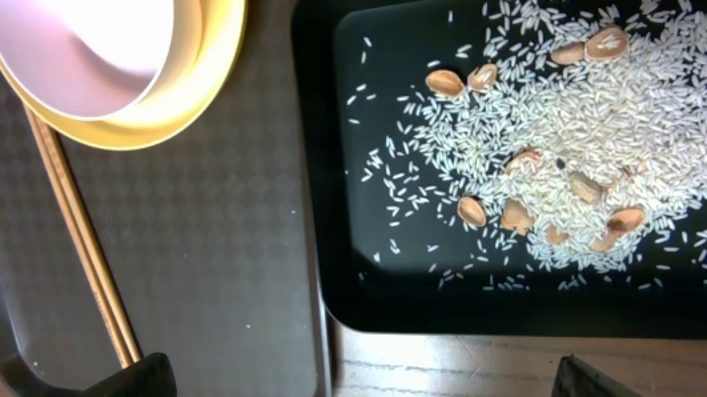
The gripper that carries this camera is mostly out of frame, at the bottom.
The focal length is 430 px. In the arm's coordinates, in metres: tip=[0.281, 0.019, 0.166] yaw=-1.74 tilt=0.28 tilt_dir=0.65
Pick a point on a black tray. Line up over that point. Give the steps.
Black tray: at (384, 297)
Where the gripper would land: (419, 226)
Error right in the picture ≈ -0.021 m
Error up in the picture ≈ -0.046 m
Picture right, in the arm's axes = (cos(yaw), sin(yaw)) = (cos(-1.74), sin(-1.74)) = (-0.168, -0.986)
Picture up, in the arm's axes = (-sin(yaw), cos(yaw)) = (0.986, -0.168)
Move = error right × picture right + error up × picture up = -0.021 × (-0.168, -0.986) + (-0.046) × (0.986, -0.168) = (-0.042, 0.028) m
Goal = tip + move = (0.281, 0.019) + (-0.042, 0.028) = (0.239, 0.047) m
Distance to move = √((-0.042)² + 0.028²) = 0.050 m
Lined up before moving (within 0.02 m)? 0.050 ≥ 0.02, so no
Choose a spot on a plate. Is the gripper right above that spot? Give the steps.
Plate: at (132, 131)
Where the gripper would land: (419, 226)
Error right in the picture ≈ -0.182 m
Error up in the picture ≈ 0.054 m
Picture right, in the arm's axes = (cos(yaw), sin(yaw)) = (cos(-1.74), sin(-1.74)) = (-0.168, -0.986)
Picture up, in the arm's axes = (-sin(yaw), cos(yaw)) = (0.986, -0.168)
Move = error right × picture right + error up × picture up = -0.182 × (-0.168, -0.986) + 0.054 × (0.986, -0.168) = (0.084, 0.170) m
Goal = tip + move = (0.281, 0.019) + (0.084, 0.170) = (0.365, 0.189) m
Distance to move = √(0.084² + 0.170²) = 0.190 m
Lined up (within 0.02 m)? 0.190 ≥ 0.02, so no
